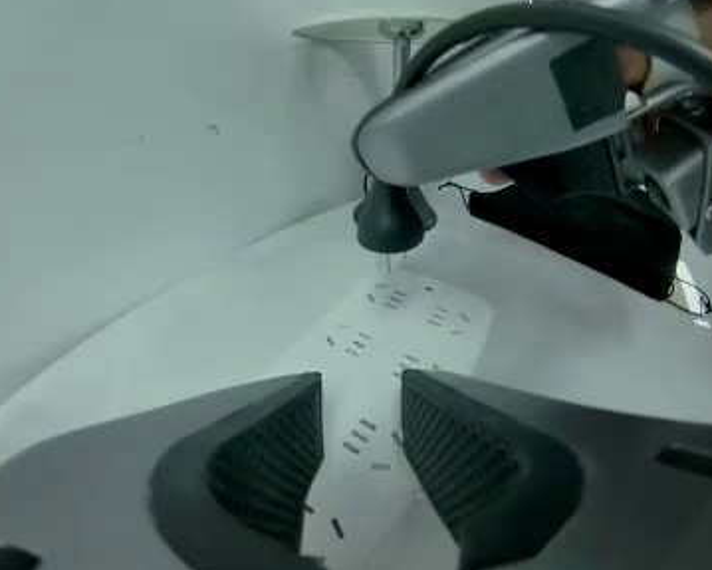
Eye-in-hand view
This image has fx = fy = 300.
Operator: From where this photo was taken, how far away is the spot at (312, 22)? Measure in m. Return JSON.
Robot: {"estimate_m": 0.161}
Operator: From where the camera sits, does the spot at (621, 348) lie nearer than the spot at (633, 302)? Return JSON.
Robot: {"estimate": true}
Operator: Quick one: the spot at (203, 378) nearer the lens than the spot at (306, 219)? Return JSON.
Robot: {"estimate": true}
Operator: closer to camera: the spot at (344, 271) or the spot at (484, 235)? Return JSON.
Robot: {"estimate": "spot at (344, 271)"}
